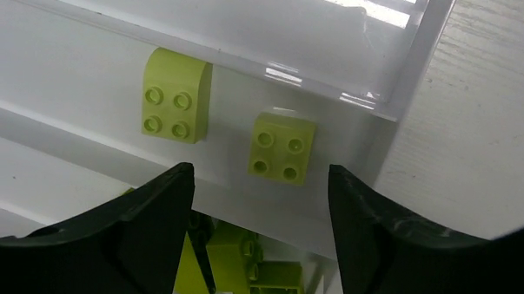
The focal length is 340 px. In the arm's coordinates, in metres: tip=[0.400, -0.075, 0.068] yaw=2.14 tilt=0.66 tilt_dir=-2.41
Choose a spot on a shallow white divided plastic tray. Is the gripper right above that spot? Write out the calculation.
Shallow white divided plastic tray: at (314, 6)
Going straight down, the gripper lands at: (270, 150)
Gap right in the image ≈ 0.021 m
Gap up in the image ≈ 0.074 m
Image right, in the arm's axes = (cos(yaw), sin(yaw)) = (cos(2.14), sin(2.14)) = (-0.539, 0.842)
Image up, in the arm's axes = (-sin(yaw), cos(yaw)) = (-0.842, -0.539)
Move = gap right × image right + gap up × image up = 0.021 × (-0.539, 0.842) + 0.074 × (-0.842, -0.539) = (-0.074, -0.022) m
New position = tip + move = (0.400, -0.075) + (-0.074, -0.022) = (0.326, -0.097) m
Distance to move = √((-0.074)² + (-0.022)²) = 0.077 m
Lined up (within 0.02 m)? 0.077 ≥ 0.02, so no
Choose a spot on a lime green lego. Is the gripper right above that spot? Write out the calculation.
Lime green lego: at (176, 78)
Going straight down, the gripper lands at: (270, 150)
Gap right in the image ≈ -0.050 m
Gap up in the image ≈ 0.038 m
Image right, in the arm's axes = (cos(yaw), sin(yaw)) = (cos(2.14), sin(2.14)) = (-0.539, 0.842)
Image up, in the arm's axes = (-sin(yaw), cos(yaw)) = (-0.842, -0.539)
Move = gap right × image right + gap up × image up = -0.050 × (-0.539, 0.842) + 0.038 × (-0.842, -0.539) = (-0.005, -0.063) m
New position = tip + move = (0.400, -0.075) + (-0.005, -0.063) = (0.395, -0.138) m
Distance to move = √((-0.005)² + (-0.063)²) = 0.063 m
Lined up (within 0.02 m)? 0.063 ≥ 0.02, so no
